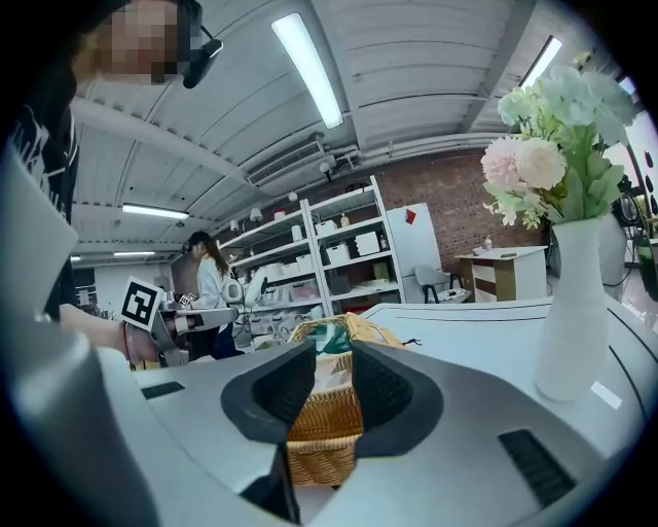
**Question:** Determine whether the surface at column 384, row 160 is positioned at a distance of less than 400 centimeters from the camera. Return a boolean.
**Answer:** true

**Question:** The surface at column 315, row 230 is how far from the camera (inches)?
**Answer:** It's 81.5 inches away.

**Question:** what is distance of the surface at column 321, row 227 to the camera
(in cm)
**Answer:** It's about 203.1 centimeters away.

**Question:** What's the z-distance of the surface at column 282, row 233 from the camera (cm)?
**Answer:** 275.9 centimeters.

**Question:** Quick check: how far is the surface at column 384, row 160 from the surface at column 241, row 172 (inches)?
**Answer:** The distance is about 89.8 inches.

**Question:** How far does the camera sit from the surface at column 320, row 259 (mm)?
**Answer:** About 2062 millimeters from the camera.

